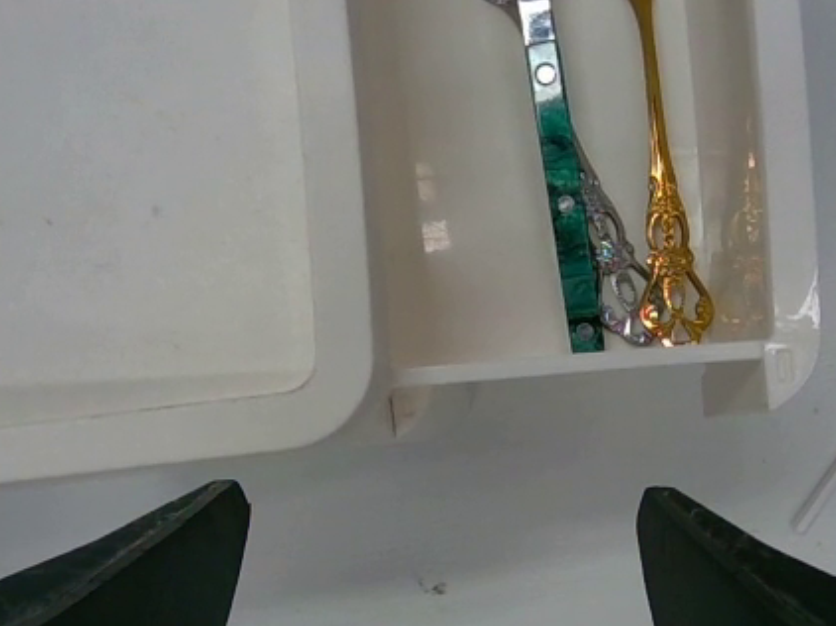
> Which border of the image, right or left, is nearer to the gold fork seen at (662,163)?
Right
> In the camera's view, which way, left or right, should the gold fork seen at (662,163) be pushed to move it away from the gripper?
Right
